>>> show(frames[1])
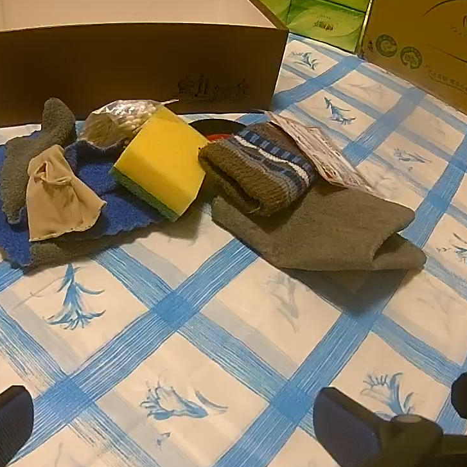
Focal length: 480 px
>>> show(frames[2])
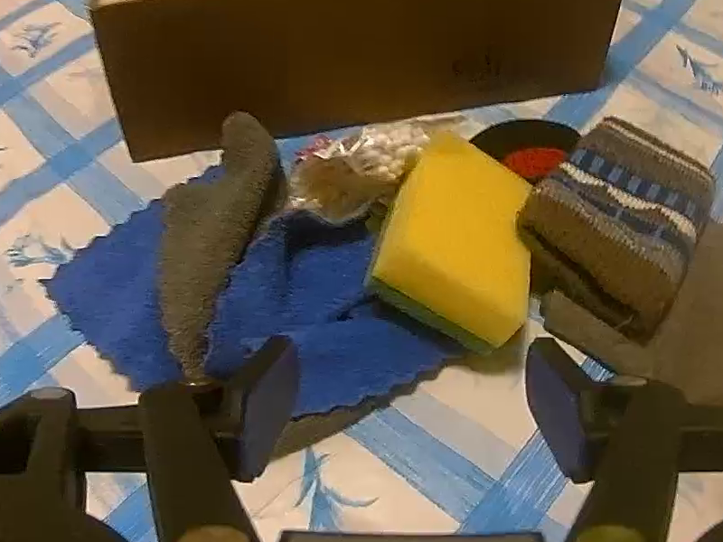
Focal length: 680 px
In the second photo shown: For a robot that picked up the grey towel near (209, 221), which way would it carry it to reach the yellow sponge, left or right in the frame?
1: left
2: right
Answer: 2
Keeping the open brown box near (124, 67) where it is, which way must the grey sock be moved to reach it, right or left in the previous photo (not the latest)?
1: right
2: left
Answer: 1
